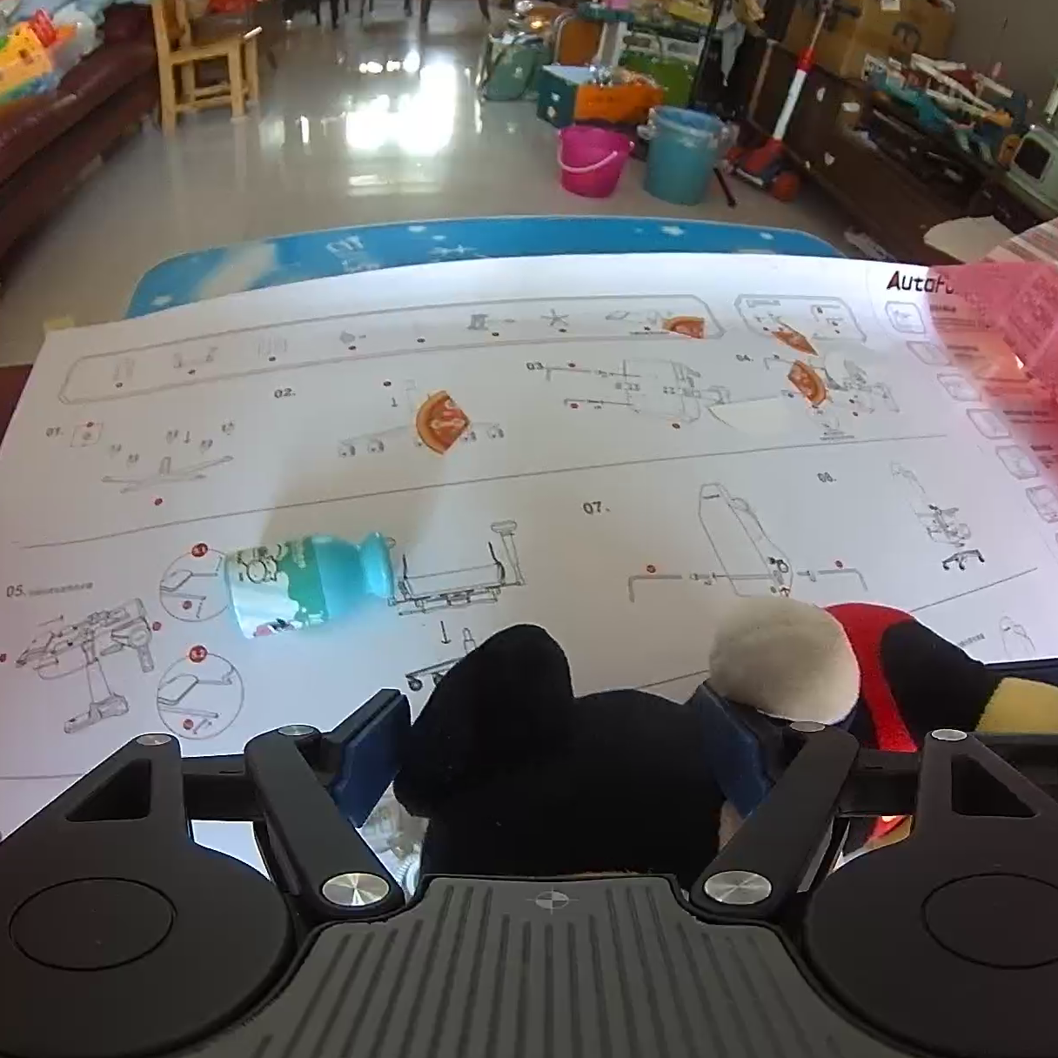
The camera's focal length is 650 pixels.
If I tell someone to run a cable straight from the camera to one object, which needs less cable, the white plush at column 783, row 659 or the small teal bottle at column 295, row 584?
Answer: the white plush
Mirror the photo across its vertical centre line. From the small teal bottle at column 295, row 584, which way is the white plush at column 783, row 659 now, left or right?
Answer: left
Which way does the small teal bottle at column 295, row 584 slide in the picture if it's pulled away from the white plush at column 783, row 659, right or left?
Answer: left
